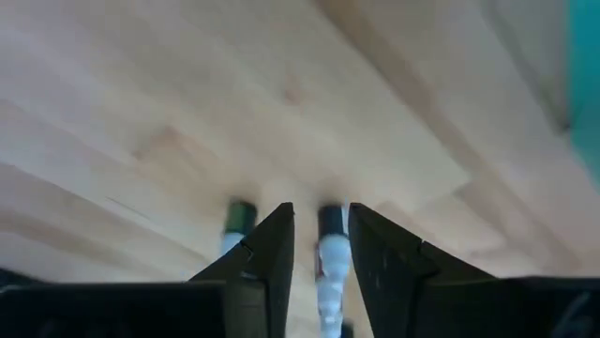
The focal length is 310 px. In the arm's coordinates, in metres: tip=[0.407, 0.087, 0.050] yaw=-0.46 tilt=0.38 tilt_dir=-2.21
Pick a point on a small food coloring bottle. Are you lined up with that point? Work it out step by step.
Small food coloring bottle: pixel (332, 246)
Spot straight below the gripper: (328, 130)
Gap right in the picture ~ 0.006 m
Gap up in the picture ~ -0.056 m
Picture right, in the arm's axes = (cos(yaw), sin(yaw)) = (cos(-0.46), sin(-0.46)) = (0.896, -0.444)
Picture up, in the arm's axes = (-sin(yaw), cos(yaw)) = (0.444, 0.896)
Move = gap right * picture right + gap up * picture up = 0.006 * (0.896, -0.444) + (-0.056) * (0.444, 0.896) = (-0.019, -0.053) m
Target = tip + move = (0.407, 0.087) + (-0.019, -0.053) = (0.388, 0.034) m
Length of the move = sqrt((-0.019)**2 + (-0.053)**2) = 0.056 m
Lined up (within 0.02 m)? 0.056 >= 0.02, so no
